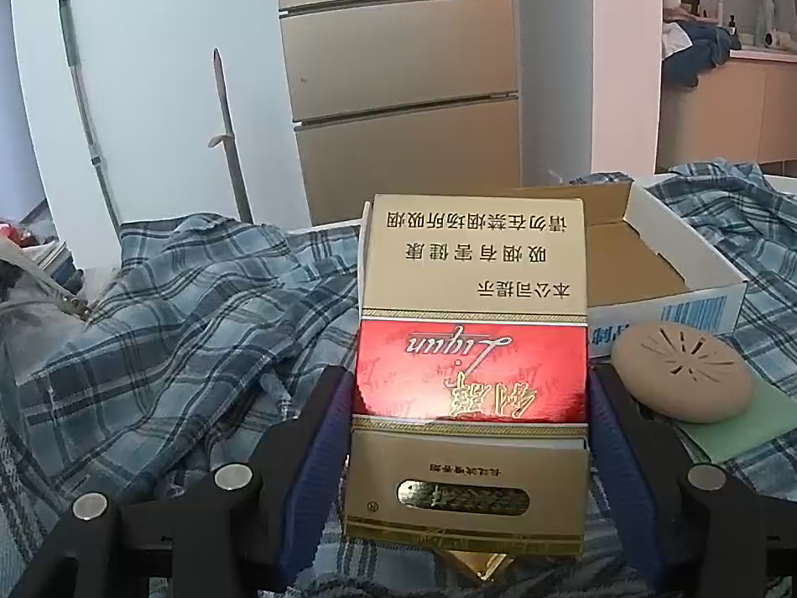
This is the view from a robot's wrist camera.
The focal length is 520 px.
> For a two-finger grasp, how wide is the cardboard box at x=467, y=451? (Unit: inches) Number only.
2.1
